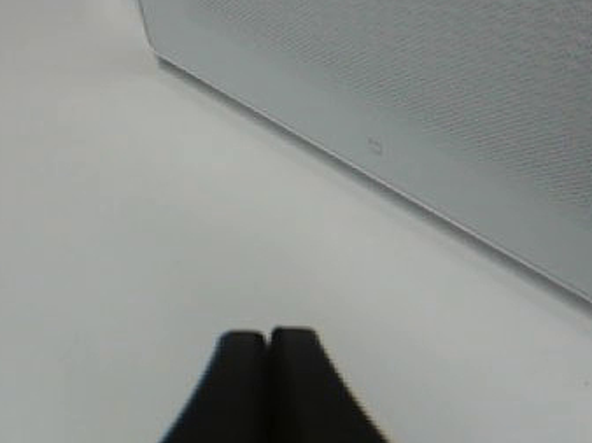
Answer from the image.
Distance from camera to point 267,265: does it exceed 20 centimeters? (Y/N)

Y

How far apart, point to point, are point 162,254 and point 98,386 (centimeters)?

Somewhere around 7.7 centimeters.

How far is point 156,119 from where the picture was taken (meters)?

The camera is 0.514 meters from point 156,119.

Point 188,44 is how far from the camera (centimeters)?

Depth: 51.3 centimeters.

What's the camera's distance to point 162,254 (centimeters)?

Depth: 45.1 centimeters.

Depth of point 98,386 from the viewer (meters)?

Estimated at 0.406 meters.

